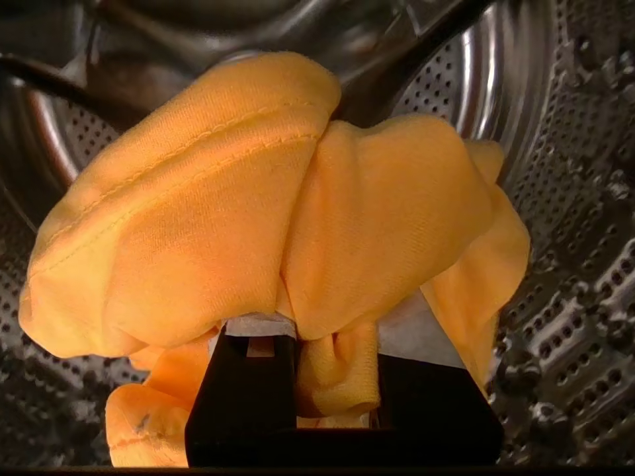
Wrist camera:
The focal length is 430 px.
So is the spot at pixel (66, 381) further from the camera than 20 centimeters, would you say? Yes.
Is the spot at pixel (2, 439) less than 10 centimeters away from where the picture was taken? No.
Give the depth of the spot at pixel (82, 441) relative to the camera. It's about 36.7 centimeters away.
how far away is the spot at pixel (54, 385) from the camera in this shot Estimated at 37.8 centimeters.
